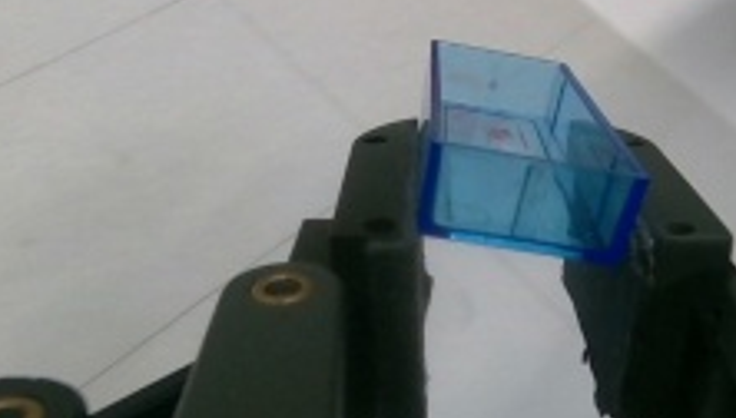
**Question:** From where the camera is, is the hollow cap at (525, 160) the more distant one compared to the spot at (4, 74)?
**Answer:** No.

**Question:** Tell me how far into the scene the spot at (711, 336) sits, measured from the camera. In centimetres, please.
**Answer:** The spot at (711, 336) sits about 7.9 cm away.

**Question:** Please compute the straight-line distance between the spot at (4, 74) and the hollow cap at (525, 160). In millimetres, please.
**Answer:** It's about 191 mm.

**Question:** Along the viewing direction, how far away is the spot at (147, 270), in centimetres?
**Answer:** 19.6 cm.

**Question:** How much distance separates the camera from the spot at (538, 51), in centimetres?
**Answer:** Approximately 25.0 cm.

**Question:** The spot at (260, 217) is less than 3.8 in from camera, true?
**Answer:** No.

